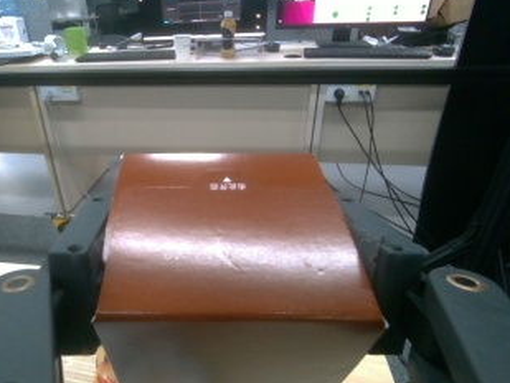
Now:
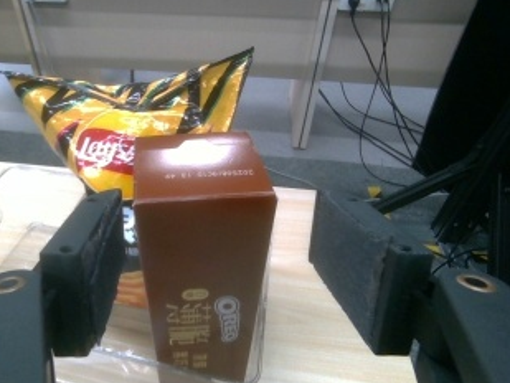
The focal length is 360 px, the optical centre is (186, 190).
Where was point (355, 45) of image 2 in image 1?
[344, 130]
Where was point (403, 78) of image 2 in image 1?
[392, 158]
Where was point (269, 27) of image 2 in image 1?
[264, 116]
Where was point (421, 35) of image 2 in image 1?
[404, 120]
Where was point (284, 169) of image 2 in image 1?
hidden
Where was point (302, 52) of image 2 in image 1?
[296, 137]
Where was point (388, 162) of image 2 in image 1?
hidden
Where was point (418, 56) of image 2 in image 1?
[404, 139]
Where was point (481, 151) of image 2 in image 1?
[476, 227]
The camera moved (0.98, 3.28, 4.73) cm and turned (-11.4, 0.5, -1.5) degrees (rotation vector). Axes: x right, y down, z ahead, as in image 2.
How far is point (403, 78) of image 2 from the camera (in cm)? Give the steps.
Same point in image 1: (392, 158)
Lens distortion: small
With the camera's turn undone = (392, 158) rotated by (11.4, -0.5, 1.5) degrees = (397, 90)
Parallax in y = 90 − 78 = 12 px
Pixels from centre = 90 − 190 = -100 px
Depth = (focal length × move down − pixels from centre × move ahead) / parallax = (360 × 3.28 − (-100) × 4.73) / 12 = (1180.8 − (-473)) / 12 = 1653.8 / 12 = 137.8 cm
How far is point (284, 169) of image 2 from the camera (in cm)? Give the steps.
Same point in image 1: hidden, so can't triangulate
Depth by eye ≈ 154.6 cm
